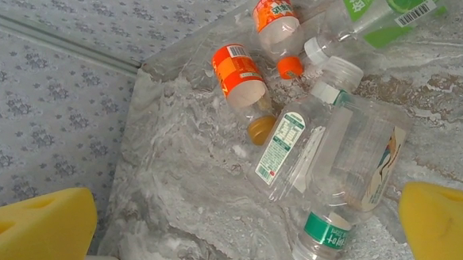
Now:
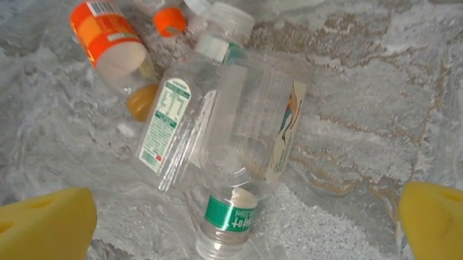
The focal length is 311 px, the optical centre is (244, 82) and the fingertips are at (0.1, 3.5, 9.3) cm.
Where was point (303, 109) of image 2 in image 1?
[401, 153]
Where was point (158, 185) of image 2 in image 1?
[269, 194]
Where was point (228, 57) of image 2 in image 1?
[339, 100]
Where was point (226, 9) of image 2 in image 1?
[340, 62]
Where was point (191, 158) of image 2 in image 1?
[295, 182]
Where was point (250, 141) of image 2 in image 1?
[349, 175]
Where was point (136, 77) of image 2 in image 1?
[255, 108]
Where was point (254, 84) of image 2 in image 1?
[357, 126]
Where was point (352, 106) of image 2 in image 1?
[449, 157]
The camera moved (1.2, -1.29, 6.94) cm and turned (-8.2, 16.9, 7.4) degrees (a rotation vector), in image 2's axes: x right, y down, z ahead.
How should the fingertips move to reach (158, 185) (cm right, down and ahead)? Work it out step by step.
Match in image 1: (269, 194)
Lens distortion: small
Without the rotation = (269, 194) rotated by (8.2, -16.9, -7.4) degrees = (188, 149)
Shift in y = 149 - 185 = -36 px
Pixels from centre = 149 - 82 = 67 px
Depth = (focal length × move down - pixels from centre × move ahead) / shift = (311 × (-1.29) - 67 × 6.94) / (-36) = (-401.19 - 464.98) / (-36) = -866.17 / (-36) = 24.1 cm
Right of the camera = (x - centre x) × depth / focal length = (158 - 244) × 24.1 / 311 = -6.7 cm
Down from the camera = (y - centre y) × depth / focal length = (185 - 82) × 24.1 / 311 = 8.0 cm
From the fingertips = (right, down, depth) - fingertips = (-6.7, 8.0, 24.1) - (0.1, 3.5, 9.3) = (-6.8, 4.5, 14.8) cm
Between the fingers? no
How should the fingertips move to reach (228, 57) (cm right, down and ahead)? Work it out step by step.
Match in image 1: (339, 100)
Lens distortion: small
Without the rotation = (339, 100) rotated by (8.2, -16.9, -7.4) degrees = (243, 49)
Shift in x = 243 - 228 = 15 px
Pixels from centre = 243 - 244 = -1 px
Depth = (focal length × move right - pixels from centre × move ahead) / shift = (311 × 1.2 - (-1) × 6.94) / 15 = (373.2 - (-6.94)) / 15 = 380.14 / 15 = 25.3 cm
Right of the camera = (x - centre x) × depth / focal length = (228 - 244) × 25.3 / 311 = -1.3 cm
Down from the camera = (y - centre y) × depth / focal length = (57 - 82) × 25.3 / 311 = -2.0 cm
From the fingertips = (right, down, depth) - fingertips = (-1.3, -2.0, 25.3) - (0.1, 3.5, 9.3) = (-1.4, -5.5, 16.0) cm
Between the fingers? no
